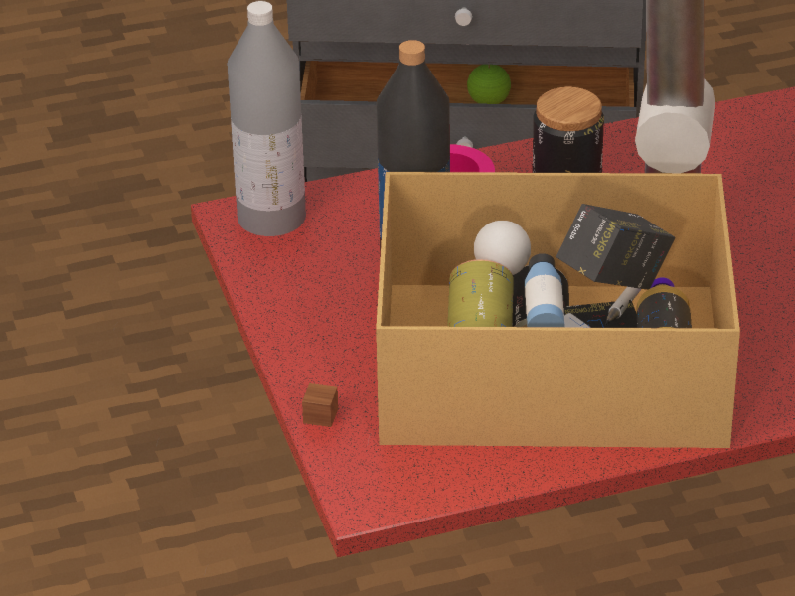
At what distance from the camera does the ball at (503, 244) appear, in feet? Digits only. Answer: 9.8
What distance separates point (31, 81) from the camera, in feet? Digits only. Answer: 17.0
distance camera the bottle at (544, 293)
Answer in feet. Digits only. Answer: 9.6
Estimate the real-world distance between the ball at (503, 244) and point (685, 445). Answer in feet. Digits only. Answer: 1.0
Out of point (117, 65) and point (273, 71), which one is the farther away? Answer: point (117, 65)
